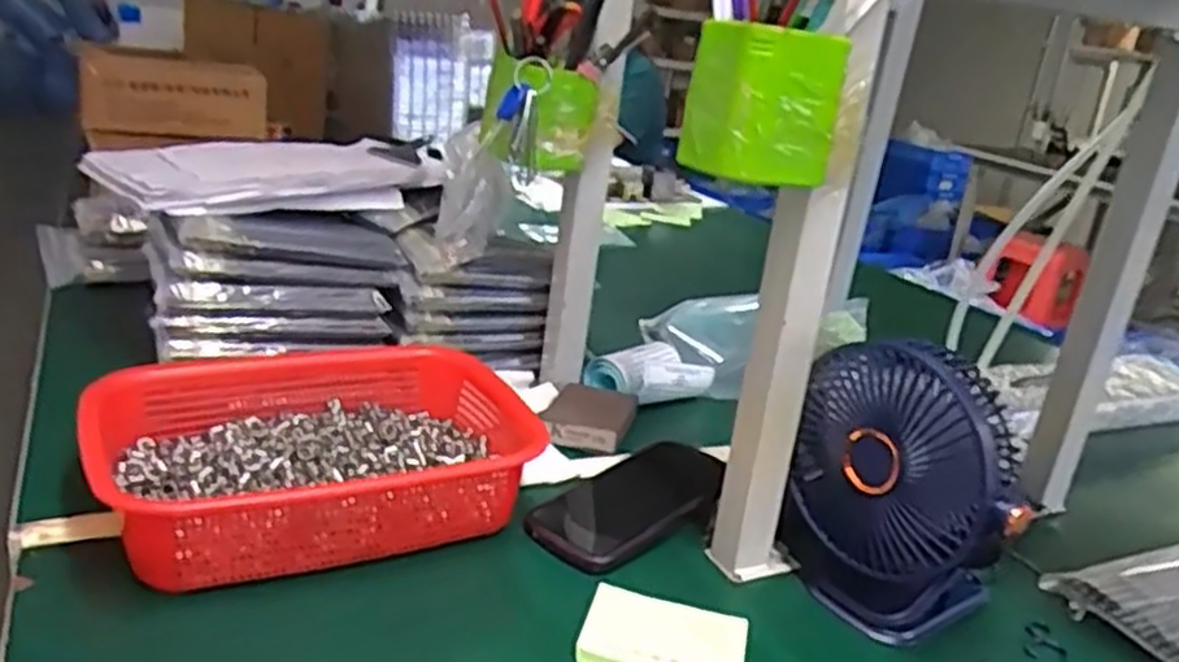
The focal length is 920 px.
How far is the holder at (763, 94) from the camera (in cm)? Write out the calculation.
Opposite edges: (773, 25), (743, 183)
Physical span ≈ 9.2 cm
Span in the image = √((773 - 743)² + (183 - 25)²) = 161 px
Distance from the camera = focal length × physical span / span in the image = 920 × 9.2 / 161 = 52.6 cm
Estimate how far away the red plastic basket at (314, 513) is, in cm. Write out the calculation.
Opposite edges: (86, 484), (548, 434)
Physical span ≈ 32.9 cm
Span in the image = √((548 - 86)² + (484 - 434)²) = 465 px
Distance from the camera = focal length × physical span / span in the image = 920 × 32.9 / 465 = 65.1 cm
